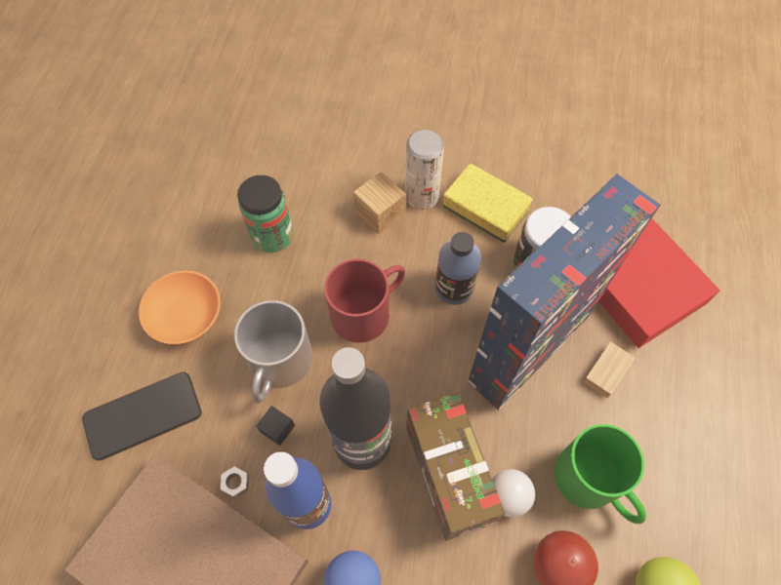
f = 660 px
- Find the distance between the mug at (x=273, y=342) and the camera. Give it in inches.
- 36.9 in
- Next, the distance between pixel (x=186, y=577) and the box at (x=656, y=288). Give it in inches.
- 28.1 in
- Depth reading at the jar at (x=266, y=214) in inches?
- 35.8 in
- From where this photo was taken, how far away is the box at (x=656, y=288) in inches?
- 36.4 in
